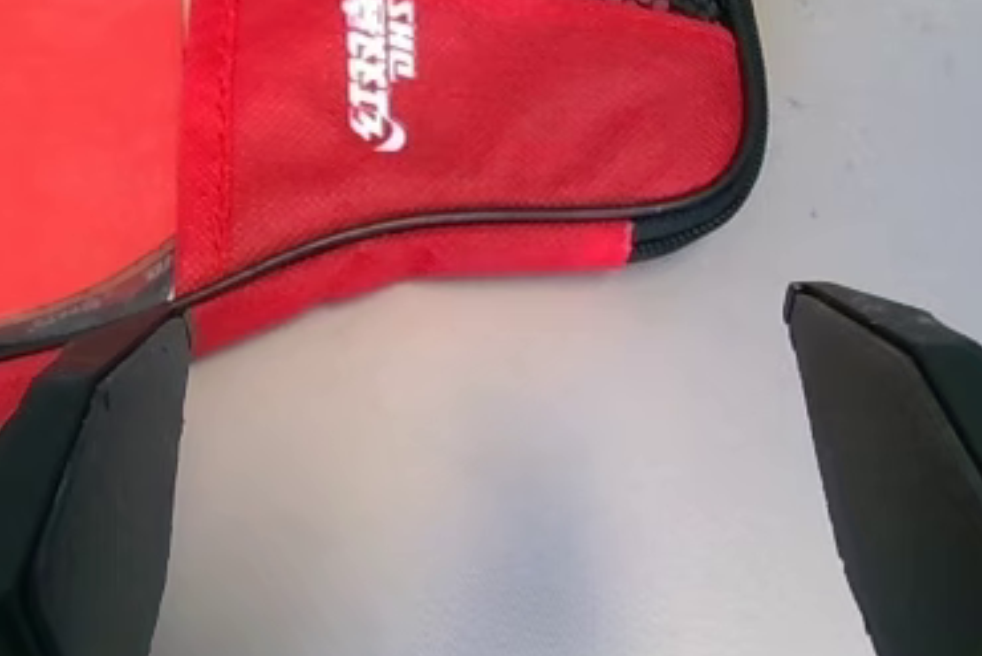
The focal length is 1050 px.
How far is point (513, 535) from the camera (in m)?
0.193
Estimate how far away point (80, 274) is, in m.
0.200
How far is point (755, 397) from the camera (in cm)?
21.0
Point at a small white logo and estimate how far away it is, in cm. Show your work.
Location: (375, 14)
Opposite edges: (349, 69), (415, 69)
Size in the image = 415 − 349 = 66 px
Real size ≈ 1.4 cm
Distance = focal length × real size ÷ size in the image = 1050 × 1.4 ÷ 66 = 22.3 cm
